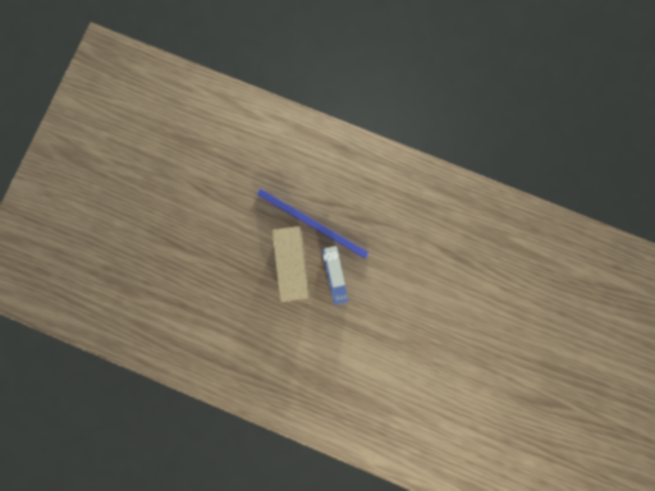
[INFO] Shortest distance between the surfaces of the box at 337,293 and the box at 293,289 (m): 0.036
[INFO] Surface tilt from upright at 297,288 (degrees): 90
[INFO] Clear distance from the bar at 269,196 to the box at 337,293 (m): 0.013
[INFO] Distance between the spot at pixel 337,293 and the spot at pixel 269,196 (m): 0.236
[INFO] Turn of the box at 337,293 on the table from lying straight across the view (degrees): 78
